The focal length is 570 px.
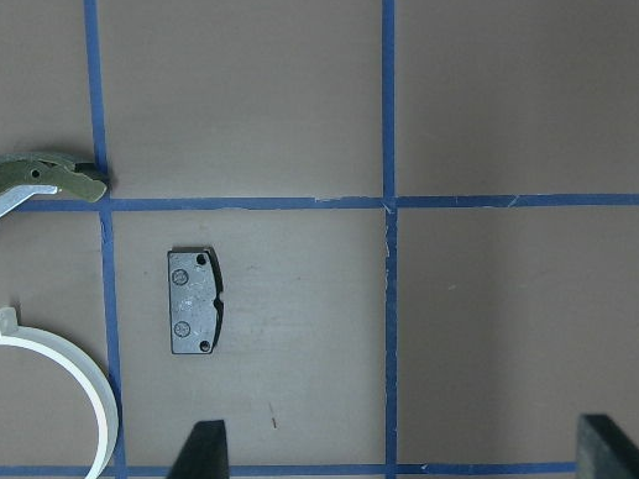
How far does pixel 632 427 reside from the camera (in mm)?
495

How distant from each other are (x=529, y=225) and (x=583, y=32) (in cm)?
16.1

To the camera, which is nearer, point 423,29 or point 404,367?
point 423,29

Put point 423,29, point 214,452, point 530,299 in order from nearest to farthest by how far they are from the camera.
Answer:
point 214,452 < point 423,29 < point 530,299

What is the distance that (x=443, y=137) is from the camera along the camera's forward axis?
0.466 metres

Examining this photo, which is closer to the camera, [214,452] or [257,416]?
[214,452]

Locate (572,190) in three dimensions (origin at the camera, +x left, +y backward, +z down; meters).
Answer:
(-0.211, -0.466, -0.041)

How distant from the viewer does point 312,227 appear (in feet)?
1.586

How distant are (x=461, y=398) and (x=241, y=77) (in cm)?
33.2

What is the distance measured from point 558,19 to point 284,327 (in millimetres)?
340

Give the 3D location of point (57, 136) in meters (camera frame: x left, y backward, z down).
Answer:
(0.216, -0.484, -0.085)

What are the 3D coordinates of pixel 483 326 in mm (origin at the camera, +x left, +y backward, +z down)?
(-141, -488, 75)

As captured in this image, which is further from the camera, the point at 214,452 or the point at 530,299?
the point at 530,299

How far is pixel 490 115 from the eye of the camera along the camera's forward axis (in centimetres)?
46.1

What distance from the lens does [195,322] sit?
49.2 centimetres

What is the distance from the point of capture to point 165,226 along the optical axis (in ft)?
1.609

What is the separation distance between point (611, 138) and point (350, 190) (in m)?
0.219

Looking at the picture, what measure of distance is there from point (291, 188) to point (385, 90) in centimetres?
11.1

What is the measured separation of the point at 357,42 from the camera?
1.503 ft

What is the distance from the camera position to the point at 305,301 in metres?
0.494

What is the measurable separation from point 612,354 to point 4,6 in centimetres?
58.3

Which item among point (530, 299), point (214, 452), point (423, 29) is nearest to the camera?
point (214, 452)

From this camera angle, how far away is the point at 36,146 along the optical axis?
0.486 meters
